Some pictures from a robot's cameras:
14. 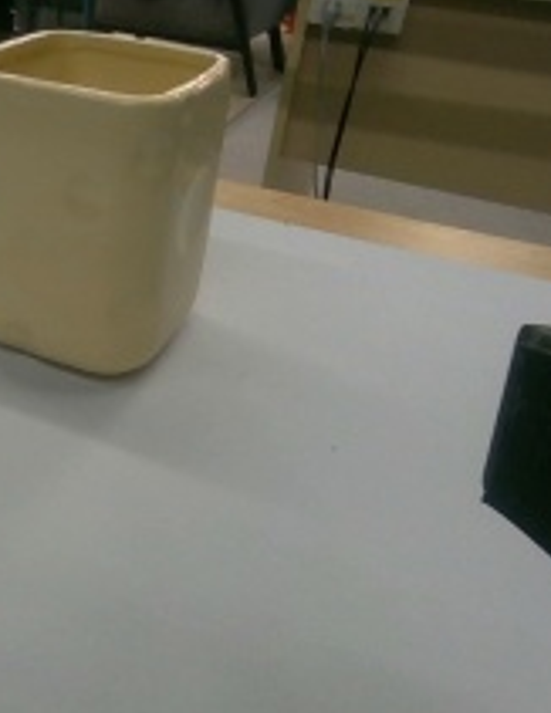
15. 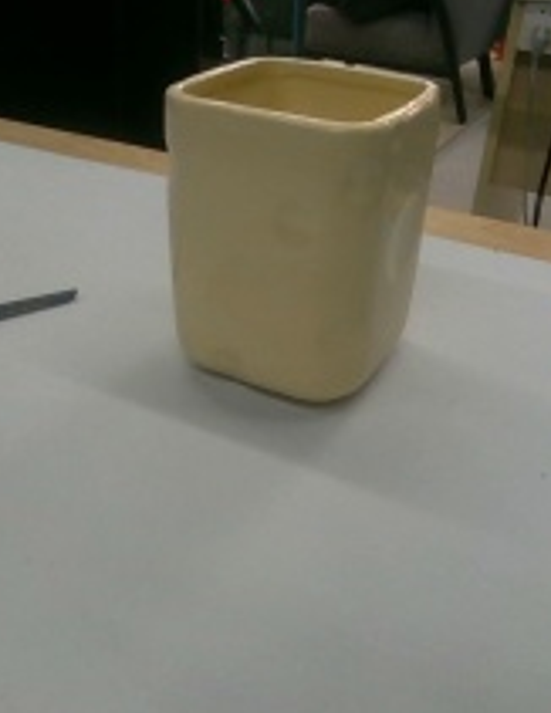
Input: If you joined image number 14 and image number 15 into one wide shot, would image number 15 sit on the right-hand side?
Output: no
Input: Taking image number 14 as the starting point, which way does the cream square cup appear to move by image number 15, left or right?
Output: right
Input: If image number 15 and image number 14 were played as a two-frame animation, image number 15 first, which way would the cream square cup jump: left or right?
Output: left
